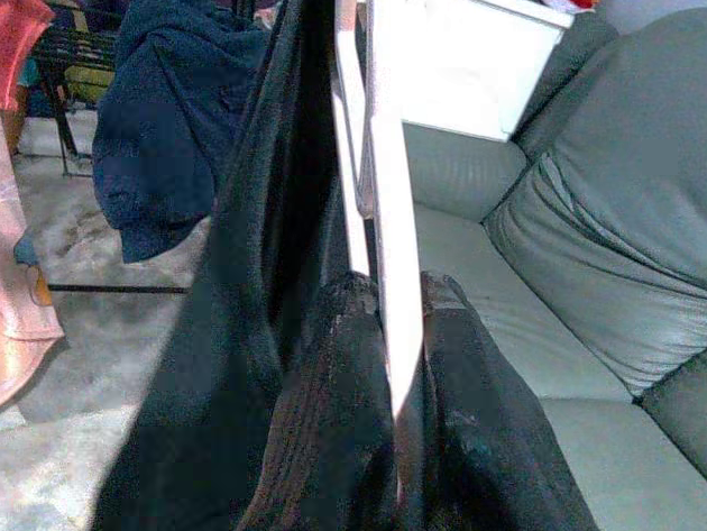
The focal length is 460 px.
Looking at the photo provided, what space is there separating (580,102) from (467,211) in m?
0.336

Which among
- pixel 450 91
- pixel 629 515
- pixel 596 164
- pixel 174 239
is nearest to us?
pixel 629 515

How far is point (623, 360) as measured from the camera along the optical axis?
28.78 inches

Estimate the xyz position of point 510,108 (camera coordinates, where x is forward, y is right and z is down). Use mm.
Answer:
(1079, 380, -381)

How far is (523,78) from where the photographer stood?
1.047 m

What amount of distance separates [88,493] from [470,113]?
42.91 inches

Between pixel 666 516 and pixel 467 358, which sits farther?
pixel 666 516

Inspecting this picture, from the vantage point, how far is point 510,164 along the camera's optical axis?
3.496 feet

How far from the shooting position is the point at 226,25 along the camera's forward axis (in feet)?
2.153

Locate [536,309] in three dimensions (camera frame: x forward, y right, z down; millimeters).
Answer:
(813, 334, 80)

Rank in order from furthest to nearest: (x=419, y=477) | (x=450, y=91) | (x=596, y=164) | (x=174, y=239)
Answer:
(x=450, y=91), (x=596, y=164), (x=174, y=239), (x=419, y=477)

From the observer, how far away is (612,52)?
97.2 cm

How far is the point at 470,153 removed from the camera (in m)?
1.049

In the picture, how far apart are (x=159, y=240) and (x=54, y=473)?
1.600 feet

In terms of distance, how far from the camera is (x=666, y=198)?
0.734 meters

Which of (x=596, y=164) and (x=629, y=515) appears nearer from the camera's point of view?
(x=629, y=515)

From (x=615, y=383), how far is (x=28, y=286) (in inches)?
40.11

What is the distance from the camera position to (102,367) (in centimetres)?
97.7

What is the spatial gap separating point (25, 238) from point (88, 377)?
0.329 m

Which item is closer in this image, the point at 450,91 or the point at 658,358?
the point at 658,358

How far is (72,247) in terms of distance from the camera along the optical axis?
51.32 inches

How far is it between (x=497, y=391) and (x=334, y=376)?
0.023m

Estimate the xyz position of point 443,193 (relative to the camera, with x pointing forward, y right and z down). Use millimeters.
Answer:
(1032, 209, -165)
